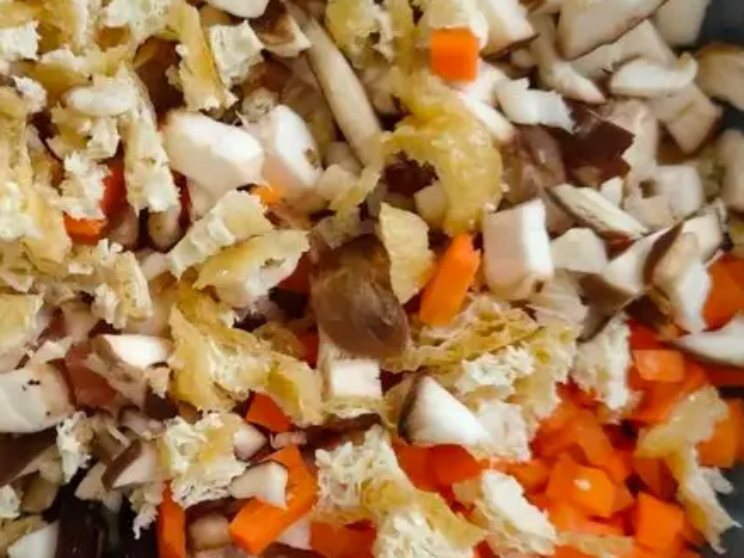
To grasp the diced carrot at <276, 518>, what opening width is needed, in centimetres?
0.6
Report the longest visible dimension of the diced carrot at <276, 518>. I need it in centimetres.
1.3
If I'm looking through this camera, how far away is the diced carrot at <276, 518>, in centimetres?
26.3
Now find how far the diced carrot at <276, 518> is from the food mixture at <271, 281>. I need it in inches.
1.2
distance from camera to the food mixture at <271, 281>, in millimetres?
263
